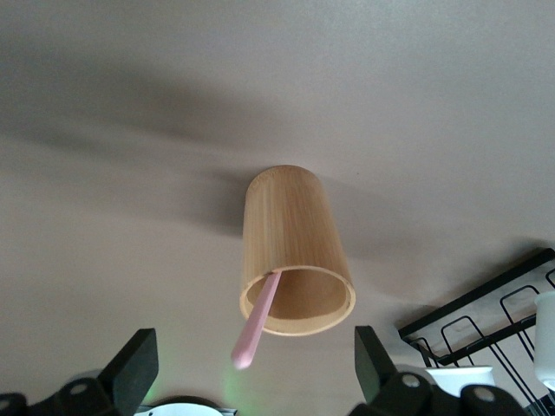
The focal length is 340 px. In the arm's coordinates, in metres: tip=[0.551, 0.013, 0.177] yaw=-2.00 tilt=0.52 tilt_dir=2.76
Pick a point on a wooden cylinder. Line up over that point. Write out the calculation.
Wooden cylinder: pixel (290, 233)
Going straight down, the gripper lands at: (257, 314)
Offset right in the image ~ 0.022 m
Offset up in the image ~ -0.011 m, ignoring height (the point only appears above the landing spot because of the viewpoint)
Image right, in the arm's axes = (cos(yaw), sin(yaw)) = (cos(-2.00), sin(-2.00)) = (-0.416, -0.909)
Image up, in the arm's axes = (-sin(yaw), cos(yaw)) = (0.909, -0.416)
Move = offset right * image right + offset up * image up = 0.022 * (-0.416, -0.909) + (-0.011) * (0.909, -0.416) = (-0.019, -0.015) m
New position = tip + move = (0.551, 0.013) + (-0.019, -0.015) = (0.532, -0.002) m
Distance to move = sqrt((-0.019)**2 + (-0.015)**2) = 0.024 m
Lined up already (within 0.02 m)? 0.024 >= 0.02, so no
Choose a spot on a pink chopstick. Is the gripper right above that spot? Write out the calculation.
Pink chopstick: pixel (244, 353)
Going straight down, the gripper lands at: (257, 314)
Offset right in the image ~ -0.004 m
Offset up in the image ~ 0.020 m, ignoring height (the point only appears below the landing spot because of the viewpoint)
Image right, in the arm's axes = (cos(yaw), sin(yaw)) = (cos(-2.00), sin(-2.00)) = (-0.416, -0.909)
Image up, in the arm's axes = (-sin(yaw), cos(yaw)) = (0.909, -0.416)
Move = offset right * image right + offset up * image up = -0.004 * (-0.416, -0.909) + 0.020 * (0.909, -0.416) = (0.020, -0.005) m
New position = tip + move = (0.551, 0.013) + (0.020, -0.005) = (0.571, 0.008) m
Distance to move = sqrt(0.020**2 + (-0.005)**2) = 0.021 m
Lined up (within 0.02 m)? 0.021 >= 0.02, so no
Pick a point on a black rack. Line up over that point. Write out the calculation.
Black rack: pixel (532, 273)
Going straight down, the gripper lands at: (257, 314)
Offset right in the image ~ 0.326 m
Offset up in the image ~ -0.163 m, ignoring height (the point only appears above the landing spot because of the viewpoint)
Image right, in the arm's axes = (cos(yaw), sin(yaw)) = (cos(-2.00), sin(-2.00)) = (-0.416, -0.909)
Image up, in the arm's axes = (-sin(yaw), cos(yaw)) = (0.909, -0.416)
Move = offset right * image right + offset up * image up = 0.326 * (-0.416, -0.909) + (-0.163) * (0.909, -0.416) = (-0.284, -0.229) m
New position = tip + move = (0.551, 0.013) + (-0.284, -0.229) = (0.267, -0.216) m
Distance to move = sqrt((-0.284)**2 + (-0.229)**2) = 0.365 m
Lined up already (within 0.02 m)? 0.365 >= 0.02, so no
